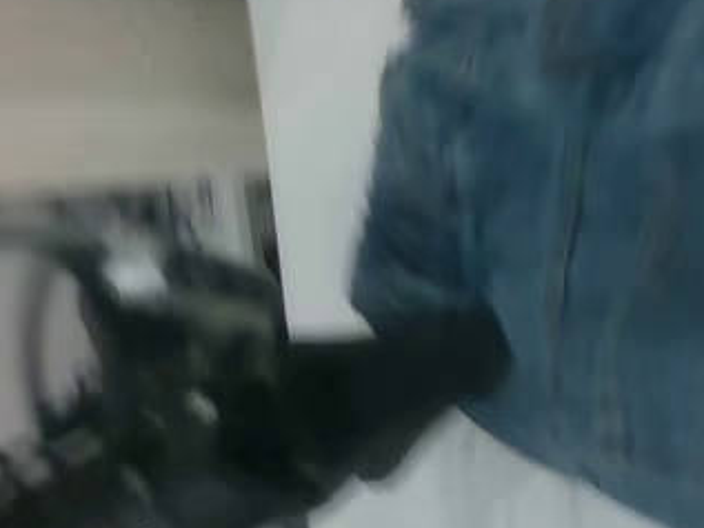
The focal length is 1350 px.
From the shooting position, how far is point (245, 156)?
916mm

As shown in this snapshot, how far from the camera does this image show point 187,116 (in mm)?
885

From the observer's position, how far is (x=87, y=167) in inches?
34.96

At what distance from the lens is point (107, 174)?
90.0 cm

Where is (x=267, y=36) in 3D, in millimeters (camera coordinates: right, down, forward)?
(-50, -137, 835)

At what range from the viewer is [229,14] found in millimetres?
890

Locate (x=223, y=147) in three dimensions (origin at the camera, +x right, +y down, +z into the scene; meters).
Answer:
(-0.084, -0.077, 0.909)

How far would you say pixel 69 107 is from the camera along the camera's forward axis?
2.804 feet

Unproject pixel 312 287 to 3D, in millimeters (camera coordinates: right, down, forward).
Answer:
(-24, 14, 816)

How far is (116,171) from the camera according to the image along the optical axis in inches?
35.42

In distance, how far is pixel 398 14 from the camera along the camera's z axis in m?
0.589

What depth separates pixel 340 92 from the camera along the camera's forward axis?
693 millimetres
